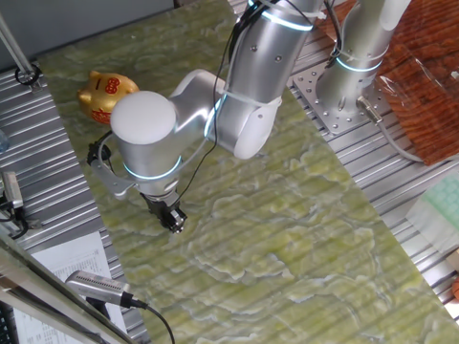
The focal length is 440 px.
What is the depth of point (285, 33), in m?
0.611
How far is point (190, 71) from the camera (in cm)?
73.1
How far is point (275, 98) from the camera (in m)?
0.682
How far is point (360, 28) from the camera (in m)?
0.979
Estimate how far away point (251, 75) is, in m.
0.649
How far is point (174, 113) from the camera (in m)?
0.654
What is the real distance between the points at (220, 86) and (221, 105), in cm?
3.8
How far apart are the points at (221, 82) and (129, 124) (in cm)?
18.6
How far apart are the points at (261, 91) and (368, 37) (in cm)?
44.9
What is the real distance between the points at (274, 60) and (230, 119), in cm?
11.9
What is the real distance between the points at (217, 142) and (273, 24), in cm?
21.7
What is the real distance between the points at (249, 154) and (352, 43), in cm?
46.9
